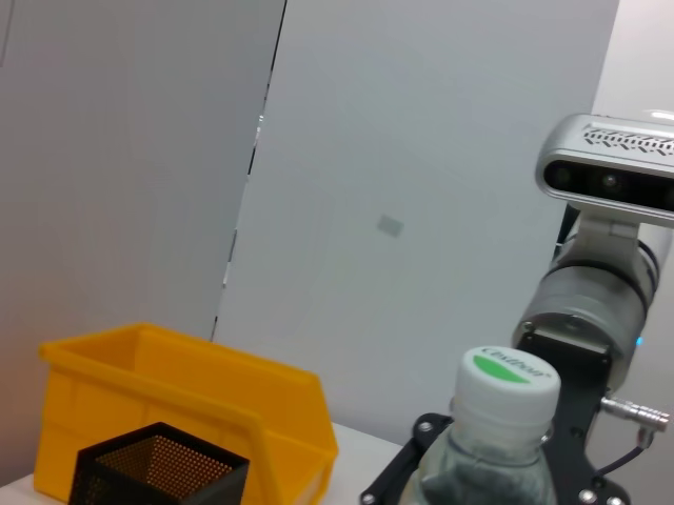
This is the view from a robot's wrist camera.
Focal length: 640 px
[request] What's the depth to pixel 163,347? Tell me briefly.
[reply] Pixel 163,347 lies at roughly 598 mm from the camera.
[request] What's the depth to pixel 663,481? Tell me briefly.
[reply] Pixel 663,481 lies at roughly 2249 mm from the camera.
[request] What's the depth to pixel 213,214? Tell me briefly.
[reply] Pixel 213,214 lies at roughly 778 mm from the camera.
[request] What's the depth to pixel 453,358? Tell me briefly.
[reply] Pixel 453,358 lies at roughly 806 mm from the camera.
[request] What's the depth to pixel 279,166? Tell me briefly.
[reply] Pixel 279,166 lies at roughly 826 mm from the camera.
[request] What's the depth to pixel 270,471? Tell me briefly.
[reply] Pixel 270,471 lies at roughly 434 mm from the camera.
[request] depth from camera for pixel 175,239
Tell me briefly.
[reply] Relative to the camera, pixel 175,239 sits at a depth of 714 mm.
